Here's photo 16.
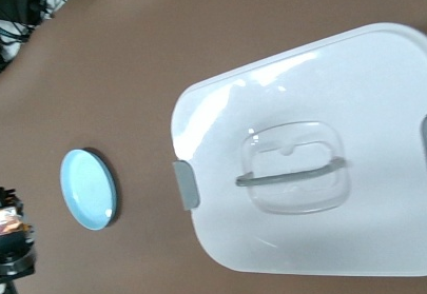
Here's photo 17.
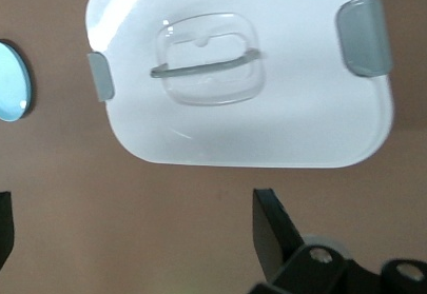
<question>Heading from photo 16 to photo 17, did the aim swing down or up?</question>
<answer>down</answer>
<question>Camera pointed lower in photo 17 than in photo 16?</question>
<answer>yes</answer>
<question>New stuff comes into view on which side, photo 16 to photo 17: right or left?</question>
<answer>right</answer>
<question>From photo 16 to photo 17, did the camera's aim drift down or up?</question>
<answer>down</answer>
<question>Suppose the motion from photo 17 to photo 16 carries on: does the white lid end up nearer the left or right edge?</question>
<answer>right</answer>
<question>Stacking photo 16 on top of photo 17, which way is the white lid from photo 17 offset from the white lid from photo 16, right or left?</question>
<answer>left</answer>
